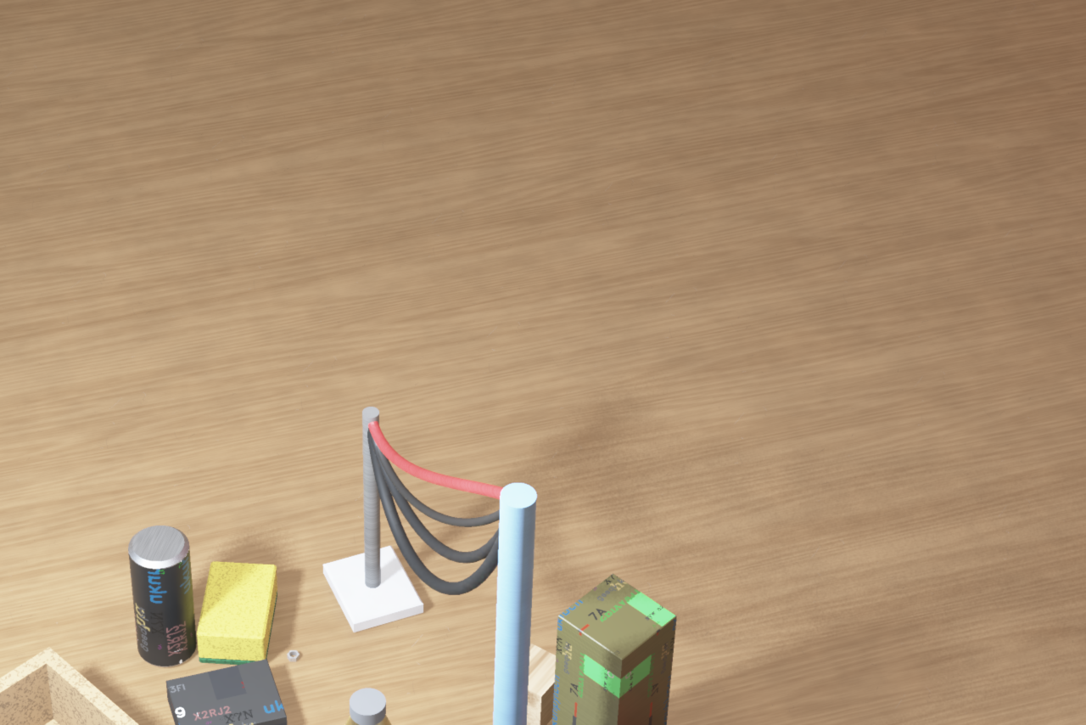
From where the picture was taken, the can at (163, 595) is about 7.8 ft away.
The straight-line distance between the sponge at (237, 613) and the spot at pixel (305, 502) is 0.6 ft.
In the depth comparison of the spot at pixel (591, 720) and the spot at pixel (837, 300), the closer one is the spot at pixel (591, 720).
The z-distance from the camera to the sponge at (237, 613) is 8.0 ft.
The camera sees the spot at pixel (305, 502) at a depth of 8.6 ft.
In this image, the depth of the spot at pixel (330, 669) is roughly 8.0 ft.
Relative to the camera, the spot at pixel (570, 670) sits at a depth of 7.5 ft.
